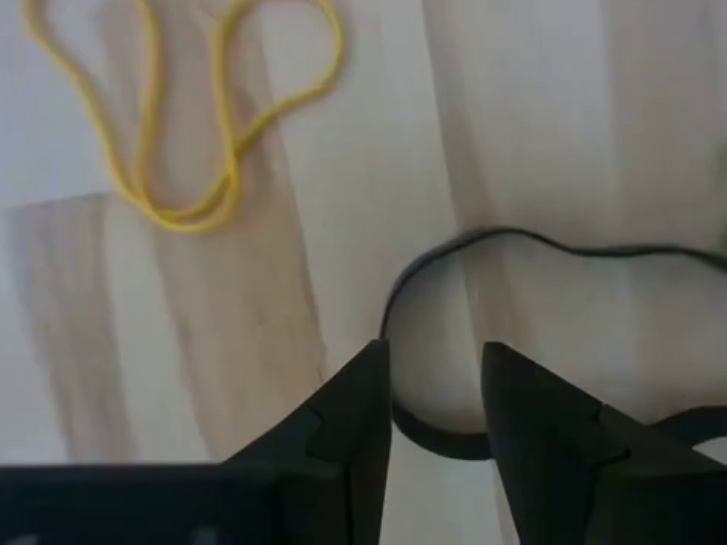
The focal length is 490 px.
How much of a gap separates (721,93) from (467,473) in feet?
0.43

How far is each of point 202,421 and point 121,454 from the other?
29mm

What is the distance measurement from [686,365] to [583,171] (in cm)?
6.6

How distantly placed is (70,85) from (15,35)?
1.9 centimetres

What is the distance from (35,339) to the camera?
0.15 metres

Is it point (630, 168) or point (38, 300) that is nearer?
point (630, 168)

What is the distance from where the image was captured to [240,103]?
0.450ft

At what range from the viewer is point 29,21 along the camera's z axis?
0.14 metres

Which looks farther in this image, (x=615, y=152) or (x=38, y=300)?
(x=38, y=300)

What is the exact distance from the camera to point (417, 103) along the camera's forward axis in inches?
5.24

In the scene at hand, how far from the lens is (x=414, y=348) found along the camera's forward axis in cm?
14.4

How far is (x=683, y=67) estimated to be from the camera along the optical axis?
0.411ft

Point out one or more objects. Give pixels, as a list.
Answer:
- black band (617, 341)

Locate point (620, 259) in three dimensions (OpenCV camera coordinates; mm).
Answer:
(73, -4, 135)

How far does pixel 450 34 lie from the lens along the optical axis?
12.9 centimetres

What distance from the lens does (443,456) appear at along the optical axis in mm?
149

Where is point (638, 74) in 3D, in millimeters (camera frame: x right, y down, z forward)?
(74, -53, 127)
